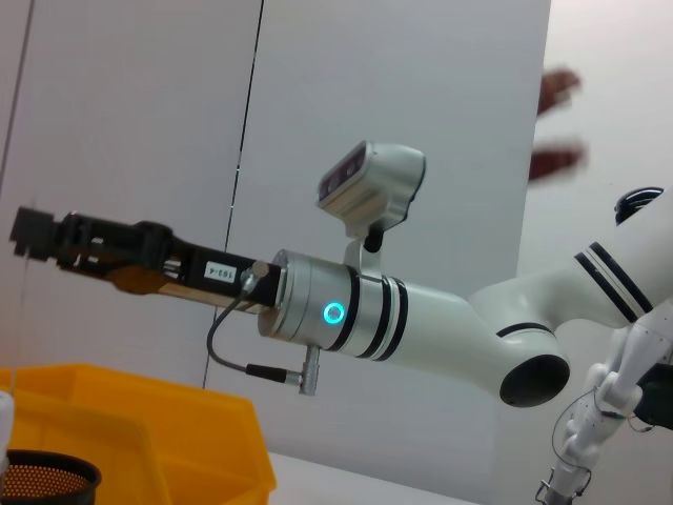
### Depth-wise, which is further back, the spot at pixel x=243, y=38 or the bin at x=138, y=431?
the spot at pixel x=243, y=38

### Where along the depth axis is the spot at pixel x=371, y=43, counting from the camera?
34.5 in

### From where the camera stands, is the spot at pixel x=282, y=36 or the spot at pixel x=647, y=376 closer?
the spot at pixel x=282, y=36

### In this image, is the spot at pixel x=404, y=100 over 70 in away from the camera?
no

